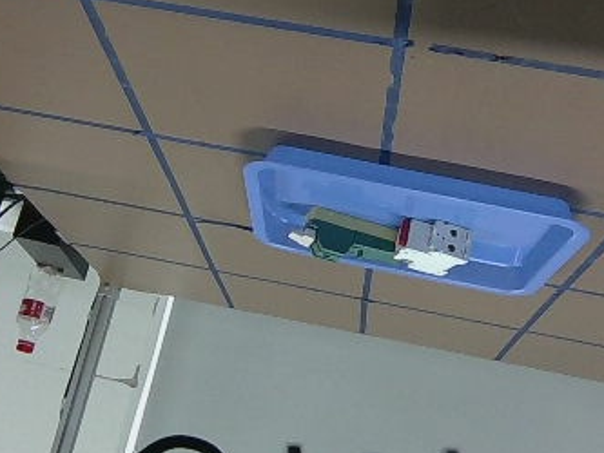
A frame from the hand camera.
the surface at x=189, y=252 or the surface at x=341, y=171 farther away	The surface at x=189, y=252
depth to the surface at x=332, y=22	59.5 cm
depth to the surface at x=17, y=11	67.1 cm
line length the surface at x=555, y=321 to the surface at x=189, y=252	53.4 cm
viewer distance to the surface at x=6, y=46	73.4 cm
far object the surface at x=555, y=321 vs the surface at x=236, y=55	The surface at x=555, y=321
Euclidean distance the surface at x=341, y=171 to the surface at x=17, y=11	31.8 cm
